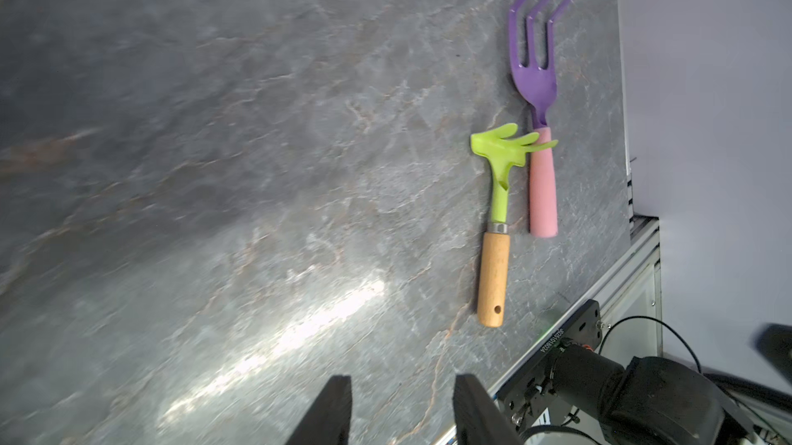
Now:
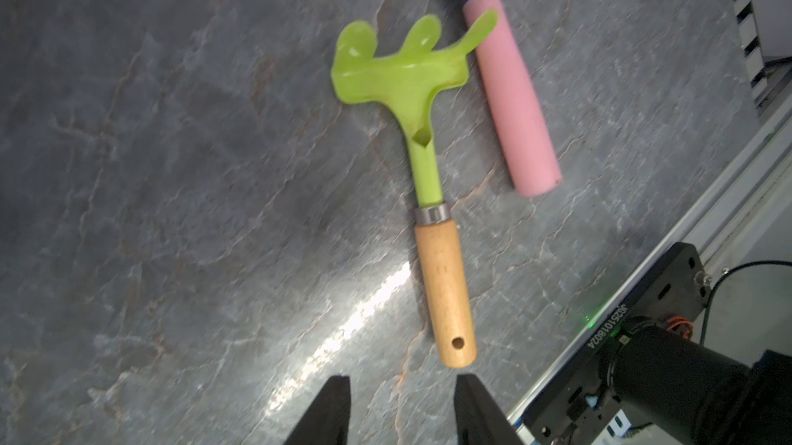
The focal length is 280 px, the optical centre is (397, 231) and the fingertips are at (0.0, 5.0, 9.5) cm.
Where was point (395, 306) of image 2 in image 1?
[458, 281]
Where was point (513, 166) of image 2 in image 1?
[534, 218]
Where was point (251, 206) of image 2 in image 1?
[414, 188]
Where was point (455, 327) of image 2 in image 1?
[498, 299]
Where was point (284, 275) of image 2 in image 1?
[414, 236]
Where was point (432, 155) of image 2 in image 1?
[506, 196]
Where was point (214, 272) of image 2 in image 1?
[383, 219]
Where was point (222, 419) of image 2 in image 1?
[349, 323]
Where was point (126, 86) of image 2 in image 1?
[386, 99]
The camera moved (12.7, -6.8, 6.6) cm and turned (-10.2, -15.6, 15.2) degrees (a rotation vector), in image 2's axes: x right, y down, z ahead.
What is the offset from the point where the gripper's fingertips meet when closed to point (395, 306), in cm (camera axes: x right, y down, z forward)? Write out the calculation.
In image 1: (458, 281)
Lens distortion: small
Corrected for the turn = (458, 281) rotated by (10.2, 15.6, -15.2) degrees = (549, 203)
Parallax in x = 549 - 395 = 154 px
Pixels from centre = 549 - 397 = 152 px
Depth = (focal length * move right - pixels from centre * move ahead) / parallax = (280 * 12.7 - 152 * 6.6) / 154 = (3556 - 1003.2) / 154 = 2552.8 / 154 = 16.6 cm
Right of the camera: about -0.2 cm
Down from the camera: about 4.2 cm
From the fingertips = (right, down, depth) - fingertips = (-0.2, 4.2, 16.6) - (0.0, 5.0, 9.5) = (-0.2, -0.8, 7.1) cm
Would closing now pinch that exact spot? no
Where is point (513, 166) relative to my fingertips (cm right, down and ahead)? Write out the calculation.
In image 1: (534, 218)
Lens distortion: small
Corrected for the turn = (534, 218) rotated by (10.2, 15.6, -15.2) degrees = (636, 103)
Parallax in x = 636 - 513 = 123 px
Pixels from centre = 636 - 397 = 239 px
Depth = (focal length * move right - pixels from centre * move ahead) / parallax = (280 * 12.7 - 239 * 6.6) / 123 = (3556 - 1577.4) / 123 = 1978.6 / 123 = 16.1 cm
Right of the camera: about 6.7 cm
Down from the camera: about -3.5 cm
From the fingertips = (right, down, depth) - fingertips = (6.7, -3.5, 16.1) - (0.0, 5.0, 9.5) = (6.7, -8.5, 6.6) cm
Would closing now pinch that exact spot? no
